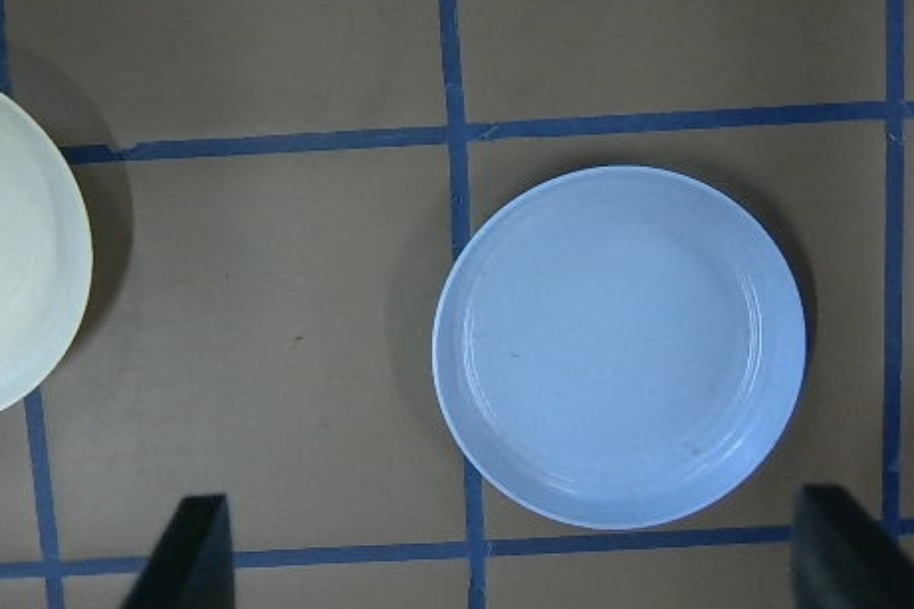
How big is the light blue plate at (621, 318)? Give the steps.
True span ≈ 19.7 cm
Edges: (435, 348), (803, 348)
Span in pixels = 803 - 435 = 368 px
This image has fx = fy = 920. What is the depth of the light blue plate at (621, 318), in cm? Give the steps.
Depth = focal length · true span / span in pixels = 920 · 19.7 / 368 = 49.2 cm
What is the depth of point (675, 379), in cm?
50.9
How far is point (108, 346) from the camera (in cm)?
51.2
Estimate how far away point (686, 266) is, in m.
0.500
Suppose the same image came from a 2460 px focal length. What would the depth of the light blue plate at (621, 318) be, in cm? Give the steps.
Depth = focal length · true span / span in pixels = 2460 · 19.7 / 368 = 131.7 cm
